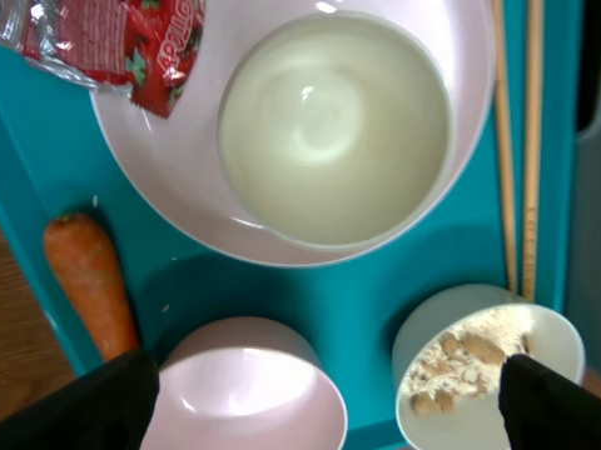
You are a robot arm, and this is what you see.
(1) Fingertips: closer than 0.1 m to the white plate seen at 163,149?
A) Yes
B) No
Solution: B
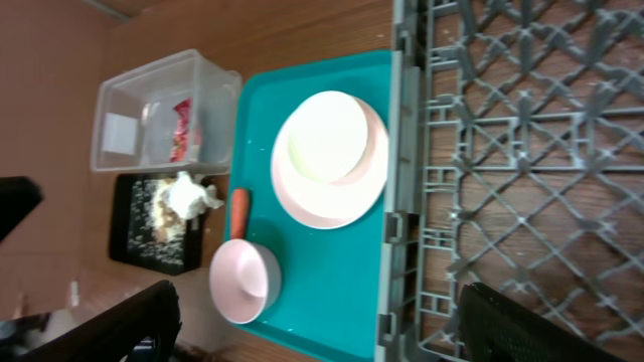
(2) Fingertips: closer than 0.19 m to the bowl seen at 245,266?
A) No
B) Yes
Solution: A
